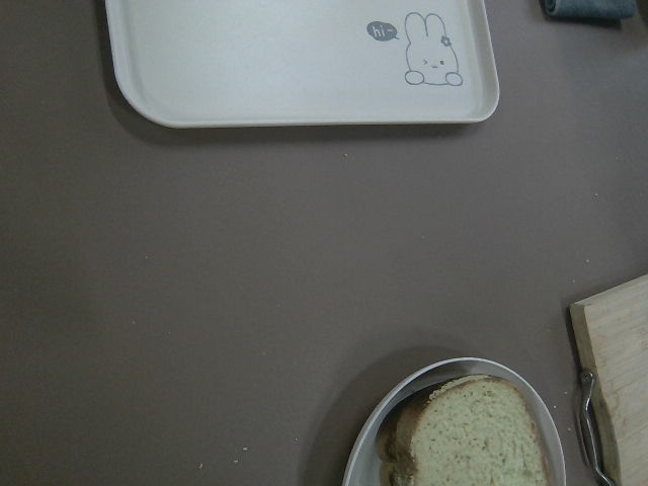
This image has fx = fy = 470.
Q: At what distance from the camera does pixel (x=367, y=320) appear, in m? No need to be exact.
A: It's about 0.35 meters away.
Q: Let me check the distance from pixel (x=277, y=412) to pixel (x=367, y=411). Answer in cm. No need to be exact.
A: About 7 centimeters.
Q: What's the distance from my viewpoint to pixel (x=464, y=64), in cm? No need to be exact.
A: 41 centimeters.
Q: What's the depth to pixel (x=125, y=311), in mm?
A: Its depth is about 281 millimeters.
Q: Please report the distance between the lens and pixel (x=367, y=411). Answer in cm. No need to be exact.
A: Depth: 34 centimeters.
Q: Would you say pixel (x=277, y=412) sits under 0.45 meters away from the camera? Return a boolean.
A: true
